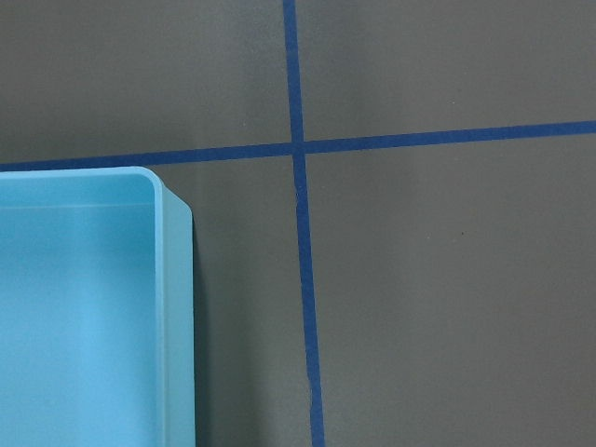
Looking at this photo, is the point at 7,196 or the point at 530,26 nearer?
the point at 7,196

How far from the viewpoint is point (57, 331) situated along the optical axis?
34.6 cm

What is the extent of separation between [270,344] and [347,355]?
0.063 meters

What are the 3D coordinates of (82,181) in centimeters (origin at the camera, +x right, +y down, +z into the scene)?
(-13.3, -2.5, 26.4)

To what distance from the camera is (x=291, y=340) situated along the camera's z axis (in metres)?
0.348

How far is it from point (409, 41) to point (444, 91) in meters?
0.052

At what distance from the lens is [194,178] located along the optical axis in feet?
1.165

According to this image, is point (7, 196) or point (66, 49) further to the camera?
point (66, 49)

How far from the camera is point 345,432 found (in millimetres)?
343

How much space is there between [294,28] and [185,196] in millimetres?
168

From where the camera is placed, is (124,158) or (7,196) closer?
(7,196)

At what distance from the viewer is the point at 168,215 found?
0.261 metres

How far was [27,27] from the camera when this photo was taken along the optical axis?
363 millimetres

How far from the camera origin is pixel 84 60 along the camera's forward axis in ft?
1.185

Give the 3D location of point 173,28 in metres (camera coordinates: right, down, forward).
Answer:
(-0.105, -0.163, 0.362)

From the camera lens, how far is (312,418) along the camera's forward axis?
34.4 cm

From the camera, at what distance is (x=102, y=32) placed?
0.362m

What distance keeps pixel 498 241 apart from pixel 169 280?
0.258 meters

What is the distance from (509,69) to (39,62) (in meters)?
0.395

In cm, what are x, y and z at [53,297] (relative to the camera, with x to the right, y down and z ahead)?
(-19.8, 6.1, 34.7)

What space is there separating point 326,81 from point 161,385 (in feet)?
0.853
